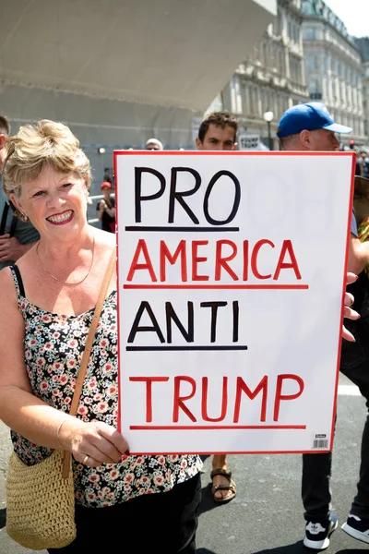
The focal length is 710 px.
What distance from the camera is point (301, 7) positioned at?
76.4 meters

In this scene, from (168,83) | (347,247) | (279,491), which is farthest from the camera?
(168,83)

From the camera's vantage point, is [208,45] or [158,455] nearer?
[158,455]

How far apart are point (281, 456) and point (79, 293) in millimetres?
2806

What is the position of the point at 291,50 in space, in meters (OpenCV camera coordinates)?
(10.22, -21.53, 67.25)

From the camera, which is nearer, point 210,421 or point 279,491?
point 210,421

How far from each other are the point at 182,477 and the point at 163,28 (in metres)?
16.1

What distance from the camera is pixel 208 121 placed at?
501 cm

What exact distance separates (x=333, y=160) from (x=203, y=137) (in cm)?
338

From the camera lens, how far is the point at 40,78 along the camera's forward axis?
13.6 meters

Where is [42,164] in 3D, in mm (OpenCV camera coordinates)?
(-404, -319, 2016)

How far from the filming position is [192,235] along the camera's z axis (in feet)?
5.86

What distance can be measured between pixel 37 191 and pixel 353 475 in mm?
2990

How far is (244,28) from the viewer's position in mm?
20422

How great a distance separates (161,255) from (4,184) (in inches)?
24.5

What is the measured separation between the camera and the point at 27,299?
2.04 meters

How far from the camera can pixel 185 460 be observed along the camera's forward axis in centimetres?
213

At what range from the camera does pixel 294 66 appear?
69.3m

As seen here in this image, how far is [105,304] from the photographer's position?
204cm

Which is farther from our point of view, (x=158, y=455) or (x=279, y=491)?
(x=279, y=491)

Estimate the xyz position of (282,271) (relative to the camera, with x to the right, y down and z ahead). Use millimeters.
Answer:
(250, -13, 1802)

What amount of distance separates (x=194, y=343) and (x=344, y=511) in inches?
92.0

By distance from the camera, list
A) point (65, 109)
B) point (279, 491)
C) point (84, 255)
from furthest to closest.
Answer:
point (65, 109) → point (279, 491) → point (84, 255)
